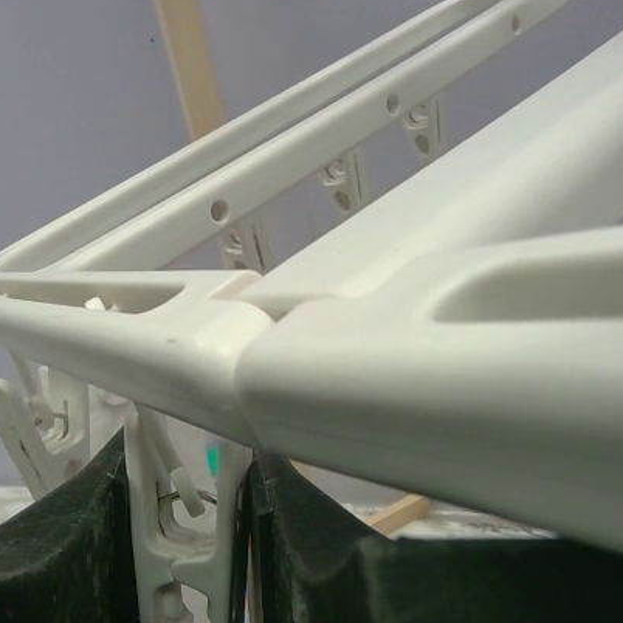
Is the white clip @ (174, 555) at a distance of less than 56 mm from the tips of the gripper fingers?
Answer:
Yes
